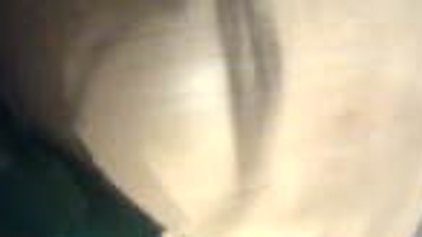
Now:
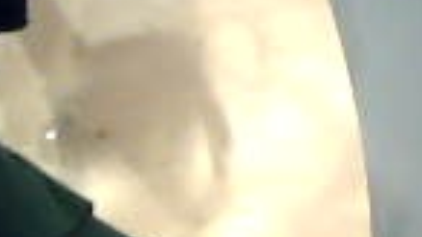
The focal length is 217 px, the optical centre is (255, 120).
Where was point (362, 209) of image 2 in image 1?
out of view
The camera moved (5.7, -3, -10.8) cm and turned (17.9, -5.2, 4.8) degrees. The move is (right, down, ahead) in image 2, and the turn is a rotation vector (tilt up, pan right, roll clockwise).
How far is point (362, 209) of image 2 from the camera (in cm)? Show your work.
Match in image 1: out of view, so can't triangulate
Estimated depth ≈ 23.9 cm
